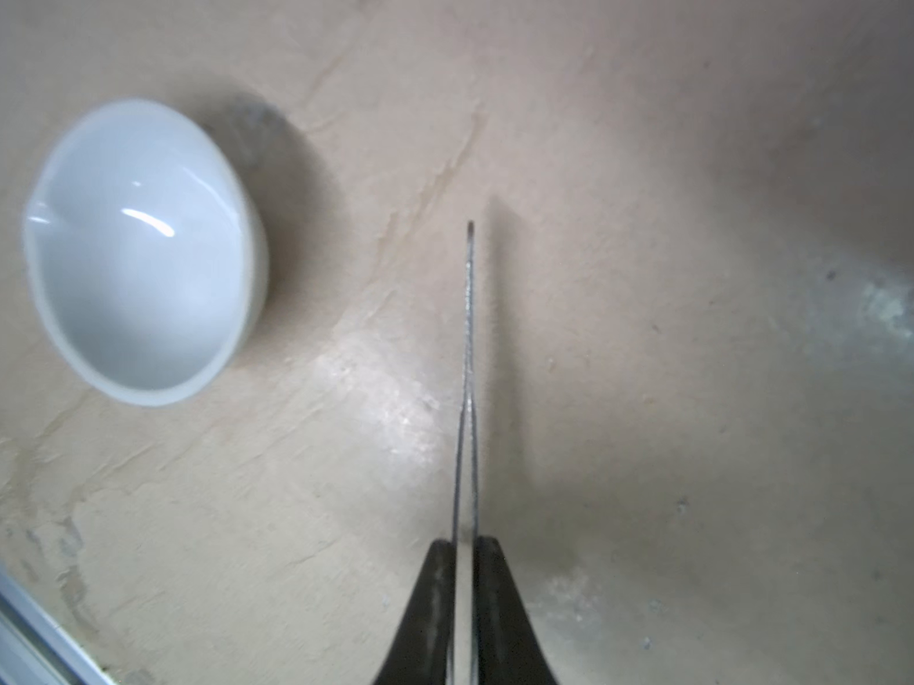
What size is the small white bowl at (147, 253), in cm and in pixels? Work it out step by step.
True span: about 6.4 cm
Edges: (73, 126), (209, 381)
Span in pixels = sqrt((209 - 73)^2 + (381 - 126)^2) = 289 px
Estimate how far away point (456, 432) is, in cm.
10.6
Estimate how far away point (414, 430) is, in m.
0.108
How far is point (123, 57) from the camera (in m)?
0.112
